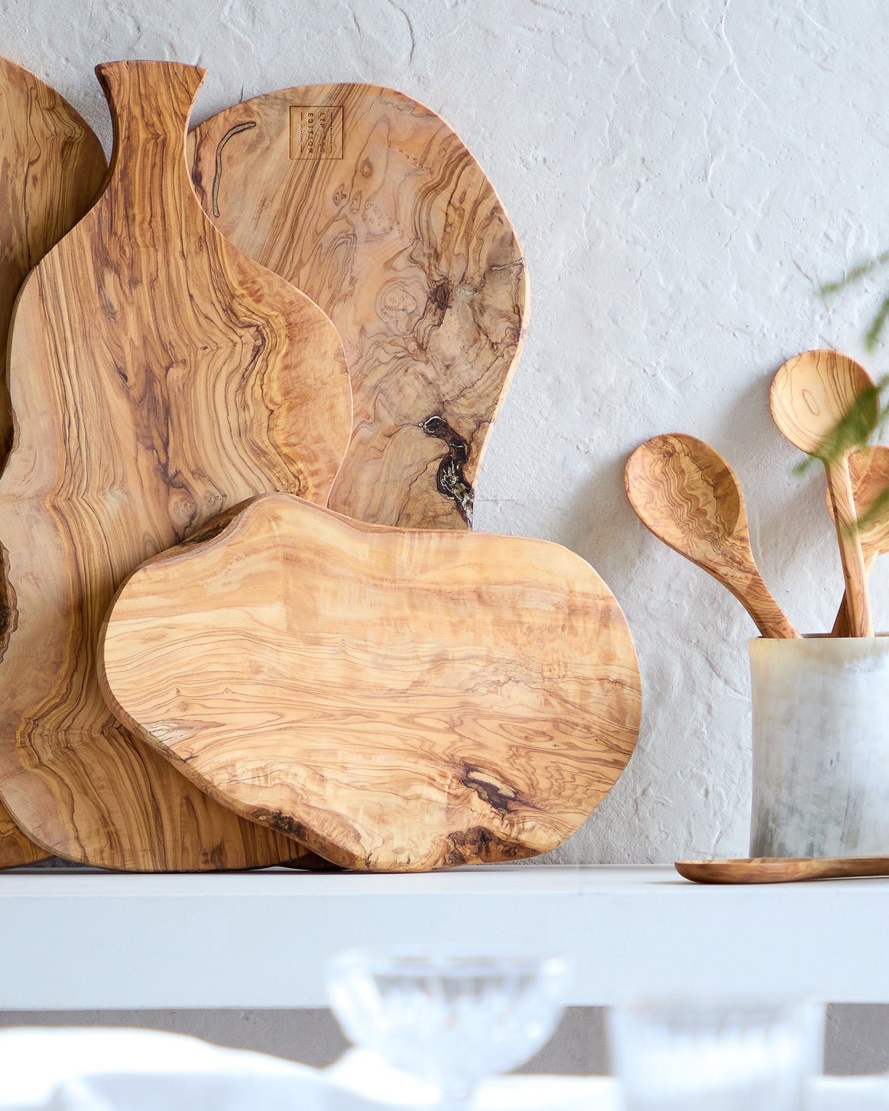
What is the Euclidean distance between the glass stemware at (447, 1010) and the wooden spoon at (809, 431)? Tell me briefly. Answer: Close to 41.1 cm.
